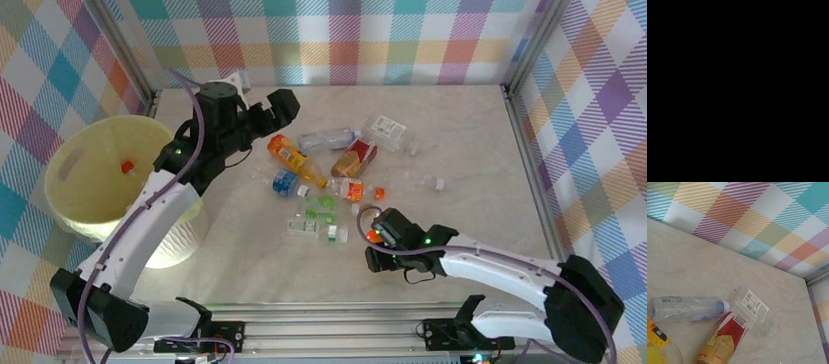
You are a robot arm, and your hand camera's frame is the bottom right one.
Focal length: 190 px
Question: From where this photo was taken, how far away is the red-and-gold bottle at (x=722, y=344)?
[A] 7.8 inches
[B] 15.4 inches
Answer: [B] 15.4 inches

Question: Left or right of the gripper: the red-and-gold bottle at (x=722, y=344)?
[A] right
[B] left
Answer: [B] left

